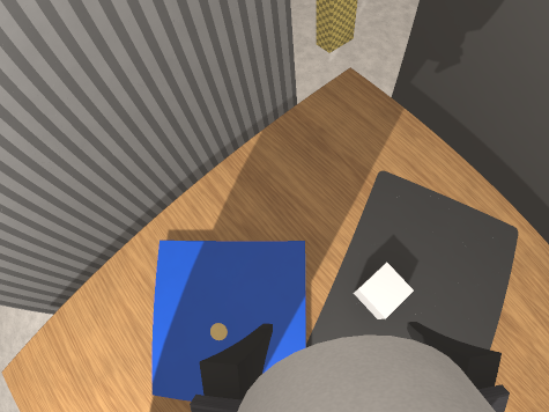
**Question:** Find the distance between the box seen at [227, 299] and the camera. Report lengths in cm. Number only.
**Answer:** 43.0

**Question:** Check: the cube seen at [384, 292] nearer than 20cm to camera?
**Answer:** Nope

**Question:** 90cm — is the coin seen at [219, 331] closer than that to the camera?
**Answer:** Yep

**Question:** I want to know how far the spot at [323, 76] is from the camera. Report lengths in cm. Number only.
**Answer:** 176.7

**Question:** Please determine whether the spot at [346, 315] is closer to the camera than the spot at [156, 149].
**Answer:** Yep

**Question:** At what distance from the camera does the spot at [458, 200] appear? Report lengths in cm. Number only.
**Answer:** 46.5

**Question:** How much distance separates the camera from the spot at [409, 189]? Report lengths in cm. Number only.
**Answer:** 48.1

